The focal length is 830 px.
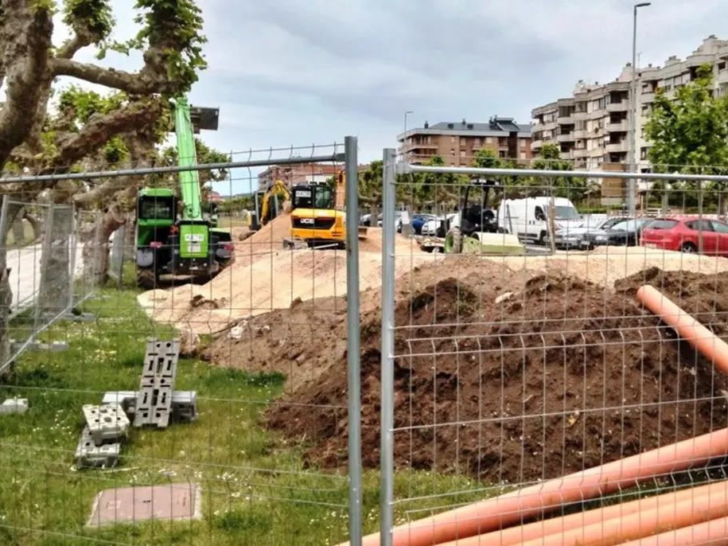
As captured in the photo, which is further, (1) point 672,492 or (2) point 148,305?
(2) point 148,305

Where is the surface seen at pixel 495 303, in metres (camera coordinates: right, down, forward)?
(1.32, 0.31, 8.34)

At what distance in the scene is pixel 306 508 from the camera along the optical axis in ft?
17.0

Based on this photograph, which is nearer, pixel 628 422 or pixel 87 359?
pixel 628 422

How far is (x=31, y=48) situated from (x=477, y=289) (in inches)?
210

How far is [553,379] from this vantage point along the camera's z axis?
6.23m

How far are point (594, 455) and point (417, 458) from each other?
4.15ft

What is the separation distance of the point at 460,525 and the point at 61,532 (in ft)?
7.77

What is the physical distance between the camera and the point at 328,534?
4.75 meters

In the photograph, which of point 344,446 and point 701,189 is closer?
point 701,189

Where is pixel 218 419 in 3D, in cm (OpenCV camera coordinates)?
(-132, 134, 761)

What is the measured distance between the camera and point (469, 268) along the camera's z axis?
41.3 ft

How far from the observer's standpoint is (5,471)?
600 cm

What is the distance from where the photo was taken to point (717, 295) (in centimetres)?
739

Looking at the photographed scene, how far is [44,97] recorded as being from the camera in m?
9.82

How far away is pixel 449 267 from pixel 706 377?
20.1 feet

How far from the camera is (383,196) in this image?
346 centimetres

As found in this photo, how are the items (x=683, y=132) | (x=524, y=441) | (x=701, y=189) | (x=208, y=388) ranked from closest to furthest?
(x=701, y=189)
(x=524, y=441)
(x=208, y=388)
(x=683, y=132)

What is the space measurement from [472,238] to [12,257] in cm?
566

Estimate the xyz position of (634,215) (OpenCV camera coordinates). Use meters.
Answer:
(1.51, -0.32, 4.59)

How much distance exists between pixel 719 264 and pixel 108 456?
221 inches

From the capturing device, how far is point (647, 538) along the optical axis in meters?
4.26

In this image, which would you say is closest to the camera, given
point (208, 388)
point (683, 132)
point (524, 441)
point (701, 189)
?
point (701, 189)
